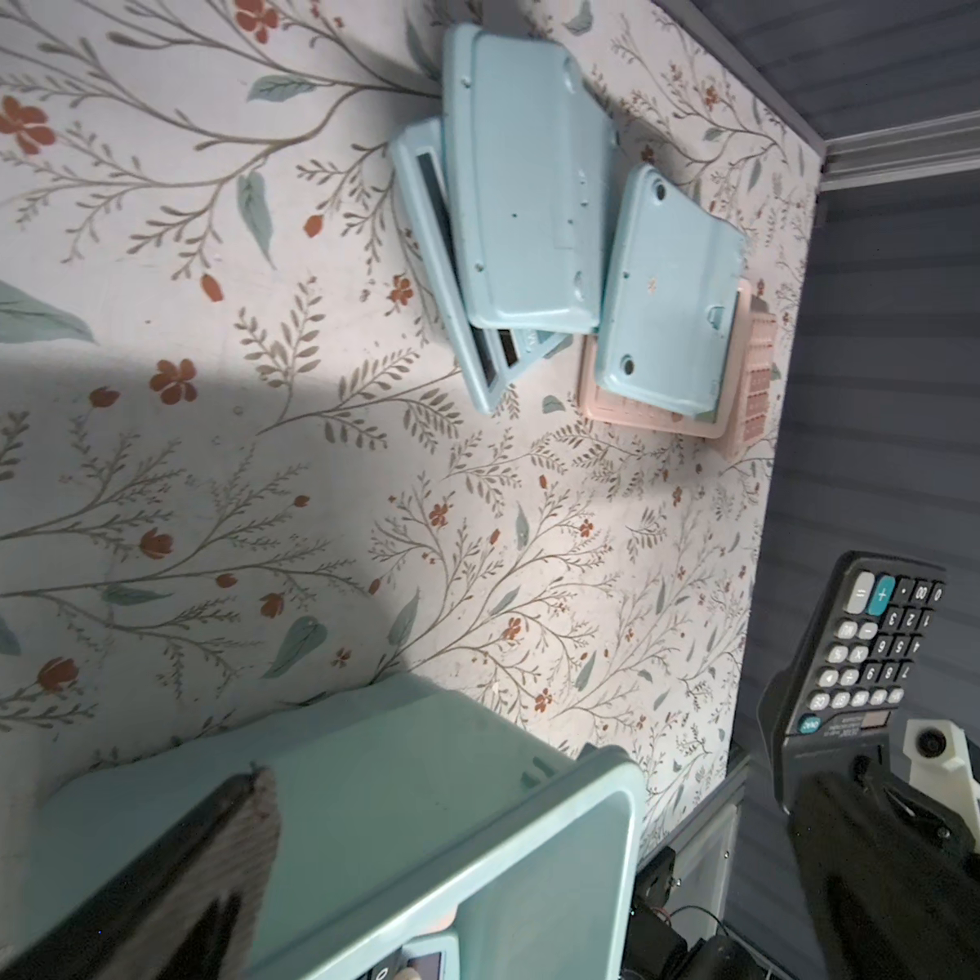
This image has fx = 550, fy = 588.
- Which of the gripper's sides, right or left, faces the calculator at <863, 646> from the wrist camera's view?
= right
- Would the NumPy slice img[:, img.shape[1] // 2:] include the calculator at <863, 646>?
= yes
